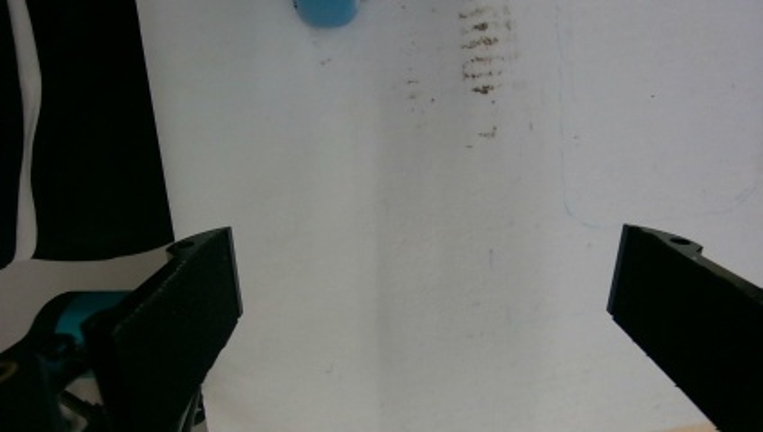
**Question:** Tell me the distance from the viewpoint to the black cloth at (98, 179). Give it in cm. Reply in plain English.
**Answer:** The picture puts the black cloth at (98, 179) at a depth of 35.4cm.

